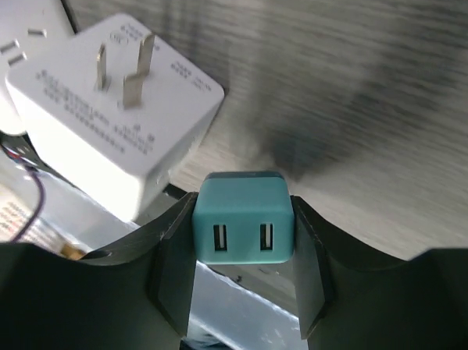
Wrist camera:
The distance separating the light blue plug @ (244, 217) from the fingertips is 3.4 centimeters.
